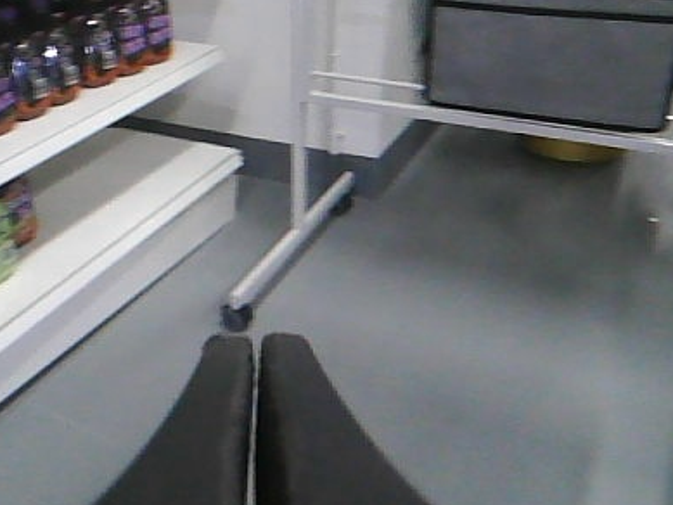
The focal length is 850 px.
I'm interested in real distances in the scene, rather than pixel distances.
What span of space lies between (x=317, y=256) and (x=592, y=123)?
67.8cm

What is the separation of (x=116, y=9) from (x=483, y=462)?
1.044 metres

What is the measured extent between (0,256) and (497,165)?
1.369m

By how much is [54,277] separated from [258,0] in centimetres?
87.4

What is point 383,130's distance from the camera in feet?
6.881

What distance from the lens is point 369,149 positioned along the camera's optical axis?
2094 mm

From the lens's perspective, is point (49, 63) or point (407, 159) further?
point (407, 159)

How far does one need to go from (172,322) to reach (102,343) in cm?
14.2

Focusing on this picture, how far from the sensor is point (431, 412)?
4.898 feet

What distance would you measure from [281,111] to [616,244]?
840 millimetres

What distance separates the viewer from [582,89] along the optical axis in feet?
4.708

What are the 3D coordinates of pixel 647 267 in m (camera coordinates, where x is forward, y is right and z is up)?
(1.914, 0.659, -0.028)

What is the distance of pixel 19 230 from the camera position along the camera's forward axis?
1.539 meters

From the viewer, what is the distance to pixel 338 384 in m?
1.541

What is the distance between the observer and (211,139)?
7.319ft

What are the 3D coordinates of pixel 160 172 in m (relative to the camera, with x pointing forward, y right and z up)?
(1.885, -0.396, 0.180)

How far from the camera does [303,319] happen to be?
1.701 meters

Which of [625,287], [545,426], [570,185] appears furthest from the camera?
[570,185]

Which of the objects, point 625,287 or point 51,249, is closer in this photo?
point 51,249

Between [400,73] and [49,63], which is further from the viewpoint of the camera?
[400,73]

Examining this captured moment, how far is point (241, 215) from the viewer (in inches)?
81.17

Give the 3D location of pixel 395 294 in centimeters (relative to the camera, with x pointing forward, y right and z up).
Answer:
(178.9, 11.8, -8.6)

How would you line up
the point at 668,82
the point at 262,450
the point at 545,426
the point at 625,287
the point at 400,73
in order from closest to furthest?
the point at 262,450 → the point at 668,82 → the point at 545,426 → the point at 625,287 → the point at 400,73
